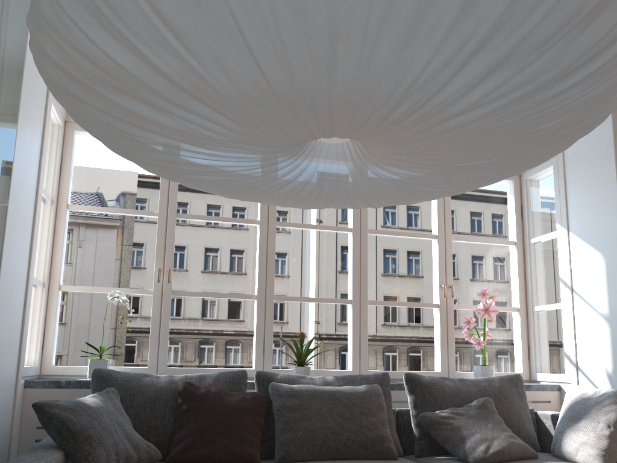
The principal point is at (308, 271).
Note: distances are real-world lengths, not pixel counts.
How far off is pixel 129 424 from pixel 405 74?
2.21 meters

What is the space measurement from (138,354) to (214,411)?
191ft

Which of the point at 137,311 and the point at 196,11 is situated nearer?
the point at 196,11

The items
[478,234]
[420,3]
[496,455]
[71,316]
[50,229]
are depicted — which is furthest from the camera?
[71,316]

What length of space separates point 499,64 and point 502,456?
7.53 ft

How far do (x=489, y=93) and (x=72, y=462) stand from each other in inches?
84.5

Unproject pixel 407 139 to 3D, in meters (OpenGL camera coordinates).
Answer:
(0.23, 0.31, -1.23)

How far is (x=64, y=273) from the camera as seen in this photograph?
57291 millimetres

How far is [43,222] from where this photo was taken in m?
16.3

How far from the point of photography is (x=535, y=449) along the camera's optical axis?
3201 mm

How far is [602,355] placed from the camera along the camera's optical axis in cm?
342

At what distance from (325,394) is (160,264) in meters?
1.43

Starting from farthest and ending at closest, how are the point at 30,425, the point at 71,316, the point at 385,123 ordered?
the point at 71,316, the point at 30,425, the point at 385,123

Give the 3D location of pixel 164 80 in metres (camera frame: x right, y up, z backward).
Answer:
(-0.29, 0.38, -1.06)

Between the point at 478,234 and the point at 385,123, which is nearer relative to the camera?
the point at 385,123

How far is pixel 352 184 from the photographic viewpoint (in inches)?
62.0

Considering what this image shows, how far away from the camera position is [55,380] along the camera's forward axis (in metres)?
3.01

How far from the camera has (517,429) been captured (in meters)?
3.16

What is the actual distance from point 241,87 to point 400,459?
2.34 meters

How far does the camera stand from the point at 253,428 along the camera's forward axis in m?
2.69

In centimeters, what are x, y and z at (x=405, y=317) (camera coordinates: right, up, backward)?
(958, -453, -5276)

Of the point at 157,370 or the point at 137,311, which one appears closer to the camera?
the point at 157,370

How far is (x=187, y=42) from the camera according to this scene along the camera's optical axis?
939 mm
